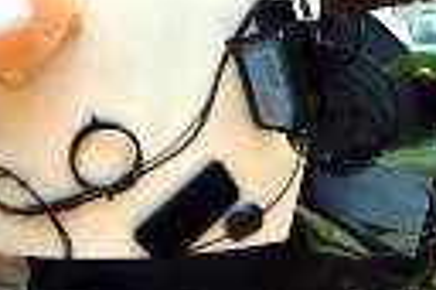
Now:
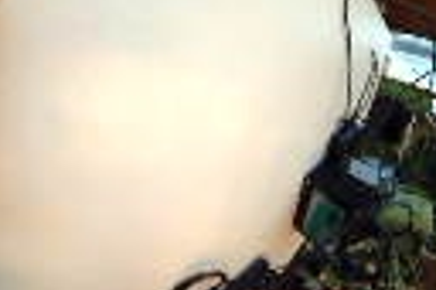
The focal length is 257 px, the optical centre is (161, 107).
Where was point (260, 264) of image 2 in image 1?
[215, 169]
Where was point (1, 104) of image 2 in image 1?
out of view
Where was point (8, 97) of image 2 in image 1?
out of view
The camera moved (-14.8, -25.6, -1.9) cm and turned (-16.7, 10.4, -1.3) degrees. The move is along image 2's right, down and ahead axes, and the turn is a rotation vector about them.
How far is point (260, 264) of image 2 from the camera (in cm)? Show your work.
Match in image 1: (215, 169)
Lens distortion: too large to triangulate
Depth by eye ≈ 34.6 cm
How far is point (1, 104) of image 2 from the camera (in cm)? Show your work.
Match in image 1: out of view, so can't triangulate
Depth by eye ≈ 12.9 cm
